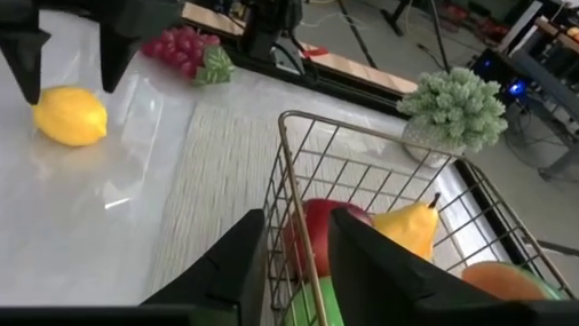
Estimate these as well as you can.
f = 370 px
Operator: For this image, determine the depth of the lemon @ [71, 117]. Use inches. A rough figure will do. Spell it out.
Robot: thirteen inches
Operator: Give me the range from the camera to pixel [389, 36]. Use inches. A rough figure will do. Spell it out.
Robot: one hundred fifty-four inches
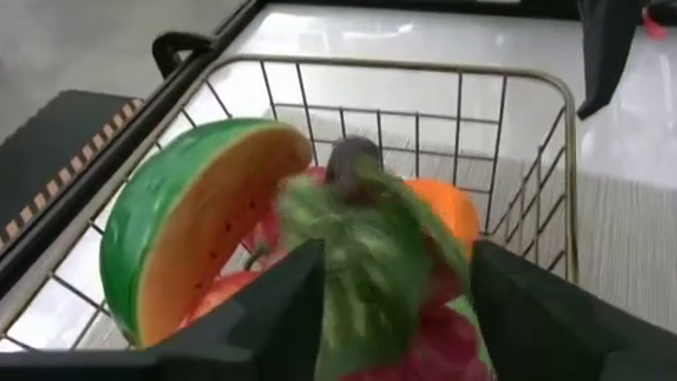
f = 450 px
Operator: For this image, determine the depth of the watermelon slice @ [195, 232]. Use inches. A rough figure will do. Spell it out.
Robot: eight inches
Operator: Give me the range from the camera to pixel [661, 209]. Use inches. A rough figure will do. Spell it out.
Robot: twelve inches
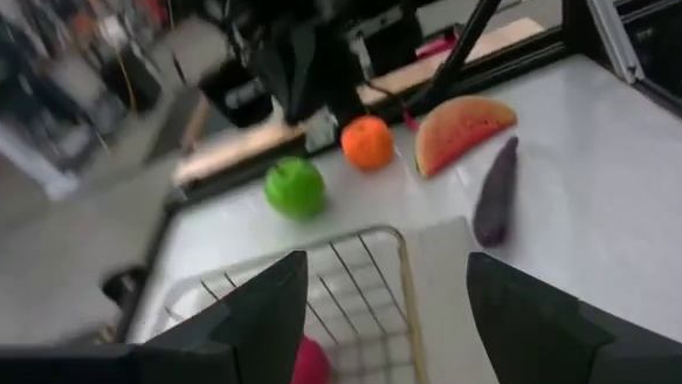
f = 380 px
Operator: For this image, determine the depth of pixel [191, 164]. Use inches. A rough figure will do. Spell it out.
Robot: thirty-one inches
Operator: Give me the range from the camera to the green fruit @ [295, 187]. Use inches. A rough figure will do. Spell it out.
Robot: nineteen inches
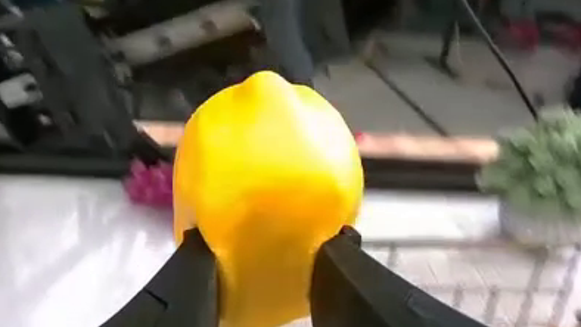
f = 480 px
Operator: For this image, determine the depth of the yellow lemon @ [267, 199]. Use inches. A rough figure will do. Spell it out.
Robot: four inches
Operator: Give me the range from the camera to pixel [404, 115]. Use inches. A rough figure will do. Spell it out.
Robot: one hundred twenty-nine inches
